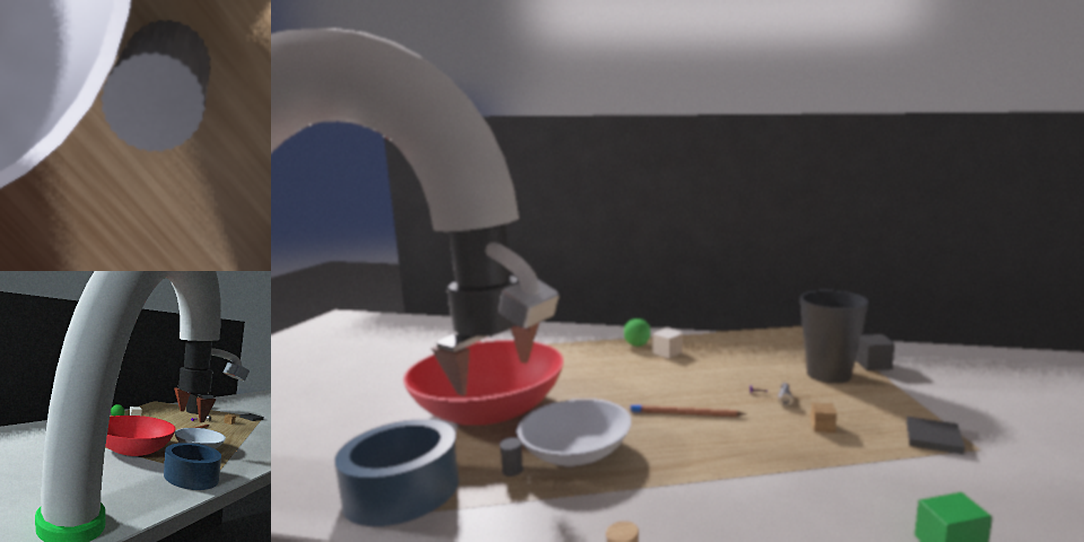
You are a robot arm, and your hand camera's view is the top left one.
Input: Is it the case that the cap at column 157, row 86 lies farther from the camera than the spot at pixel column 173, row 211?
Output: No.
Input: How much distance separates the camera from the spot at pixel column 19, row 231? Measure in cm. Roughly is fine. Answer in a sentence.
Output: The camera sees the spot at pixel column 19, row 231 at a depth of 20 cm.
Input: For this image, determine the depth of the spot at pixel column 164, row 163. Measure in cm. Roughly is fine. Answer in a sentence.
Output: The camera sees the spot at pixel column 164, row 163 at a depth of 19 cm.
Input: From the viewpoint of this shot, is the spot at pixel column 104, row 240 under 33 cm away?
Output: Yes.
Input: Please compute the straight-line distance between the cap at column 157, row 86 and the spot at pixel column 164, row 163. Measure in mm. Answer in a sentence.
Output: The Euclidean distance from the cap at column 157, row 86 to the spot at pixel column 164, row 163 measures 42 mm.
